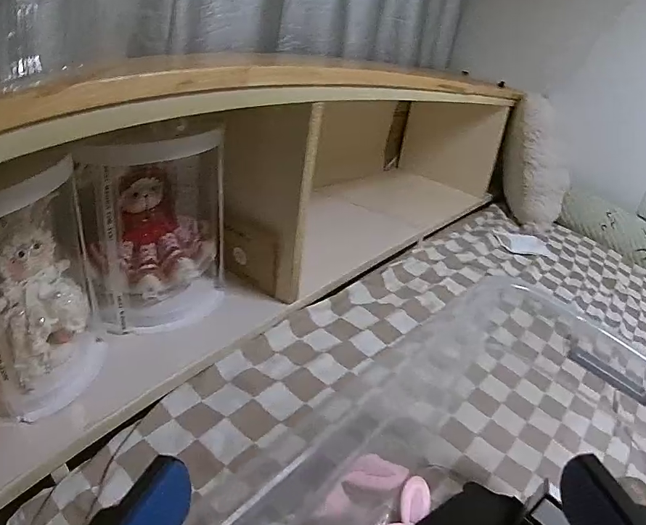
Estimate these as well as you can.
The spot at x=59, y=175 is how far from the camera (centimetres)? 31.7
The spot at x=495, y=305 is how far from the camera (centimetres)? 31.9
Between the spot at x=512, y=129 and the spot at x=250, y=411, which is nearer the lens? spot at x=250, y=411
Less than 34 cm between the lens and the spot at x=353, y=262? No
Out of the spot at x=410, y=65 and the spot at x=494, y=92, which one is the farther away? spot at x=410, y=65
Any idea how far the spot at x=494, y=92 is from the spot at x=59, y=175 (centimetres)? 78.1
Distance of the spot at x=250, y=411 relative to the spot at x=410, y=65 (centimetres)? 96.5
